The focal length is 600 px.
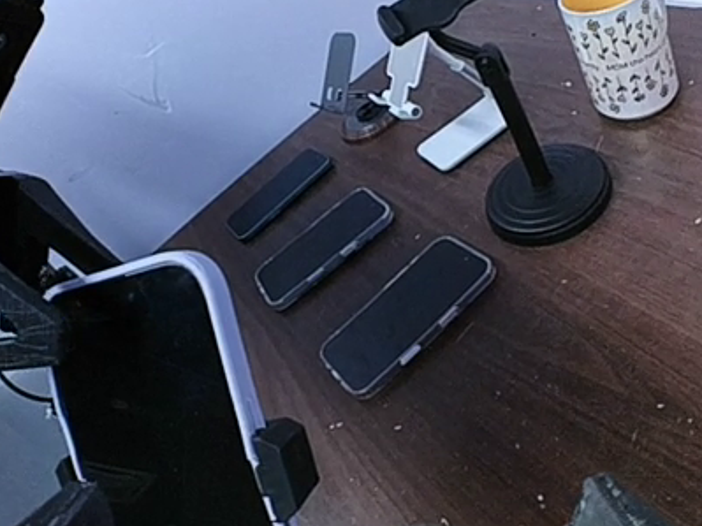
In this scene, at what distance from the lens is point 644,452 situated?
31.1 cm

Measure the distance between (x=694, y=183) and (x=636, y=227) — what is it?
6.3cm

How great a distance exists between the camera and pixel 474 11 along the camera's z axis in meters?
0.827

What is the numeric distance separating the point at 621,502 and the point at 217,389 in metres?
0.120

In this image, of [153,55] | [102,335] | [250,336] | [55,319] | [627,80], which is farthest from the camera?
[153,55]

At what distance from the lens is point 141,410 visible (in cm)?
17.9

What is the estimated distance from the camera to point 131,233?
0.850 metres

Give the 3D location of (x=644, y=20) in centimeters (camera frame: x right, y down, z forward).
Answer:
(24.5, -19.4, 42.3)

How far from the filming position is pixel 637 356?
1.161 feet

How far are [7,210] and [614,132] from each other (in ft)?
1.596

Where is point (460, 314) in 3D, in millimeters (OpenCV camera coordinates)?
(84, 40, 458)

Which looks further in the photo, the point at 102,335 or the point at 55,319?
the point at 102,335

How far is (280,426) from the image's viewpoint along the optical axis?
173 mm

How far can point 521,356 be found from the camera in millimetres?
405

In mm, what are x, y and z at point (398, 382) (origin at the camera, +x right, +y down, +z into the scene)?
(36, 90, 445)

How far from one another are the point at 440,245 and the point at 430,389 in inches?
5.41

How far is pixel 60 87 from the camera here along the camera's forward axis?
72.0cm

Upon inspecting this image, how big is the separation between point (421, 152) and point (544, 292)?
25.2 centimetres

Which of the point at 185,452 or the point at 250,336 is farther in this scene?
the point at 250,336

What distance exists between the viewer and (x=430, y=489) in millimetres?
371

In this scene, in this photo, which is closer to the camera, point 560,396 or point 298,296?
point 560,396

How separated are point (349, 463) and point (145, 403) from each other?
26.6 cm

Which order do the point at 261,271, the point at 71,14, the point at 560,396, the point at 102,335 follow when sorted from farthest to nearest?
the point at 71,14 → the point at 261,271 → the point at 560,396 → the point at 102,335
